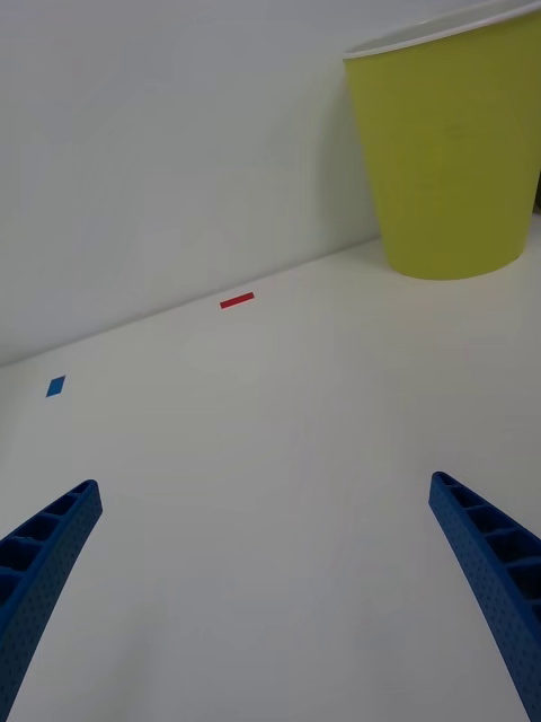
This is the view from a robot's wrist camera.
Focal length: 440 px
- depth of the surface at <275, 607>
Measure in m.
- Approximately 0.263 meters.
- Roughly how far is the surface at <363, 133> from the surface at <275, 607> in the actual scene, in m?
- About 0.441 meters, straight-line.
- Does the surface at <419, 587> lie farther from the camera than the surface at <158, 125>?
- no
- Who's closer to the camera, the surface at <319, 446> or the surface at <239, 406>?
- The surface at <319, 446>, it seems.
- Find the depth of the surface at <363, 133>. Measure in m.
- Approximately 0.457 meters.
